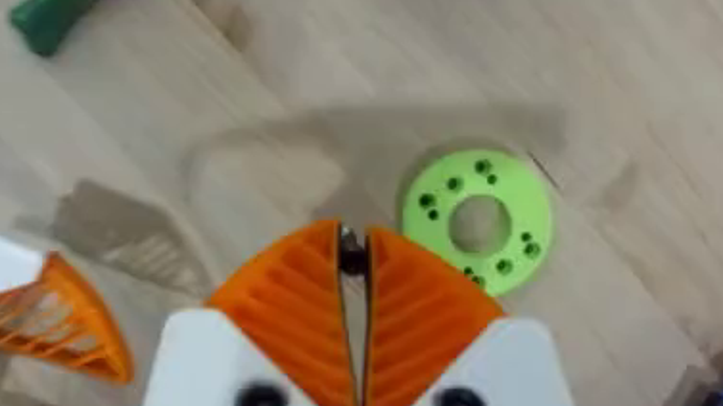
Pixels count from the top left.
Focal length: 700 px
From this vantage point, how far off is the disc @ (476,223)? Use cm. Roughly is fine. 43
Please compute the straight-line distance between the disc @ (476,223) and the spot at (93,0). Use cm. Roughly is fine. 26
How far off is the spot at (440,69) from whoever took this picture? Use cm. Roughly is fine. 42
How far off is the spot at (440,69) from the spot at (585,282)? Use cm. Roughly is fine. 16
